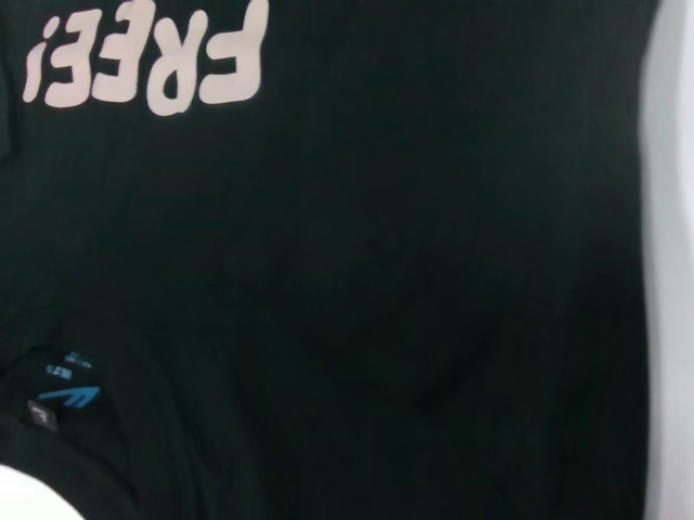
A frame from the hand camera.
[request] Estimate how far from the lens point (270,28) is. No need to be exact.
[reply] 28 cm
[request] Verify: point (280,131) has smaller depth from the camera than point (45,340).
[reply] yes
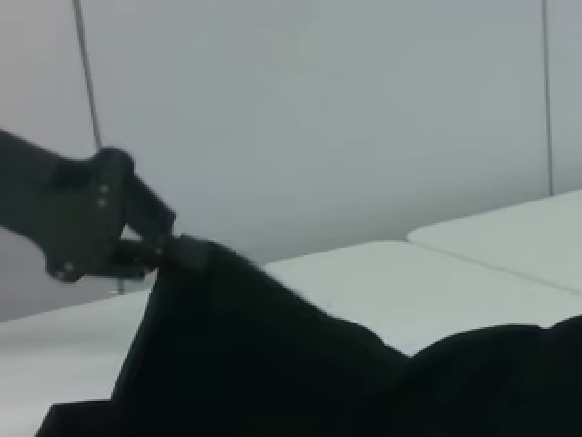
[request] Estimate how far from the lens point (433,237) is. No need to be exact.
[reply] 89 cm
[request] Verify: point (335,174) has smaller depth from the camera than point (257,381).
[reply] no
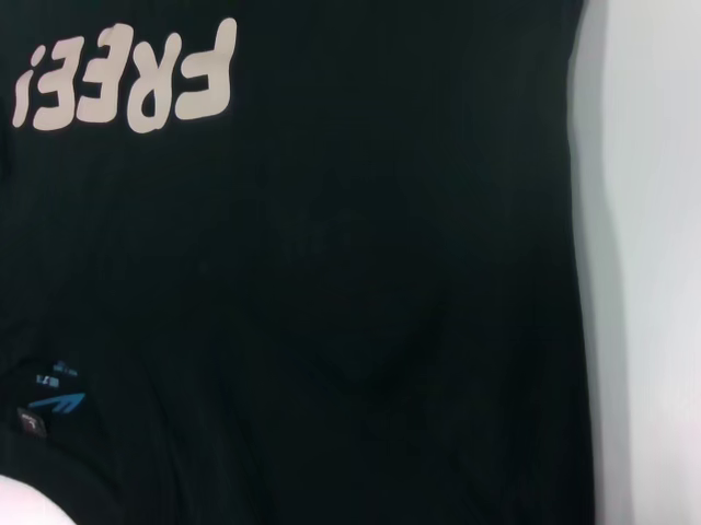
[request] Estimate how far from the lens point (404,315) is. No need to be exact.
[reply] 23 cm
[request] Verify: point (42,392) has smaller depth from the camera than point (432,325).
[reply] no
